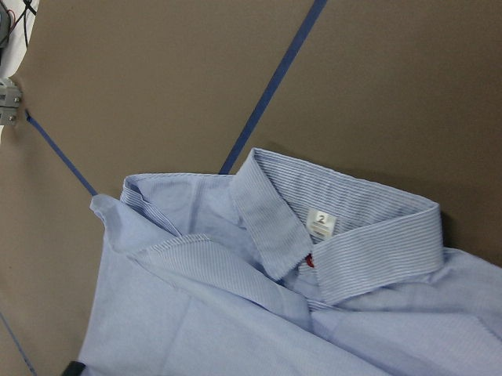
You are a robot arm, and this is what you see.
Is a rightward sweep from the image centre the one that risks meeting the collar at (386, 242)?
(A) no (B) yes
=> B
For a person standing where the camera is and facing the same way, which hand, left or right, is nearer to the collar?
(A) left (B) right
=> B
